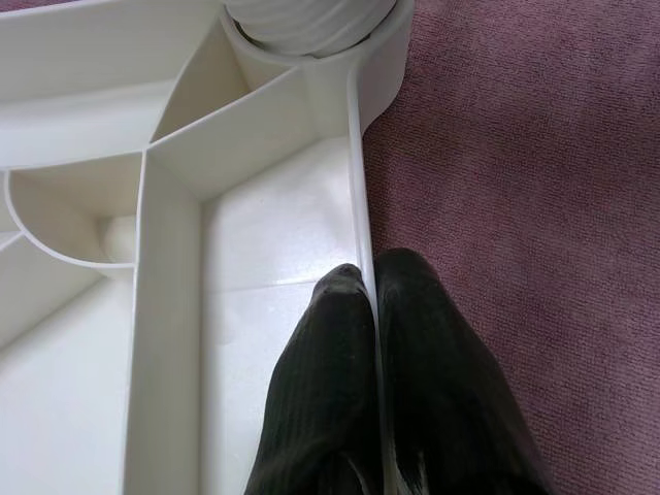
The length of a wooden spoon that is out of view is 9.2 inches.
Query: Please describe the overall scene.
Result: A white plastic piece with several compartments lies on a reddish-purple textile surface. Two dark gripper fingers extend from the bottom of the view, one on each side of one of its thin walls. A white ridged object sits in a round section near the top.
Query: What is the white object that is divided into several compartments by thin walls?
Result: It is a white plastic tray or organizer with several compartments.
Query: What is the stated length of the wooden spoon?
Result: It is 9.2 inches.
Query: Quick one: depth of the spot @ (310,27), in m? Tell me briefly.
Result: The depth of the spot @ (310,27) is 0.111 metres.
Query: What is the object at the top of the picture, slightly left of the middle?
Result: It is a white, rounded object with a ridged surface, resting in a circular holder.
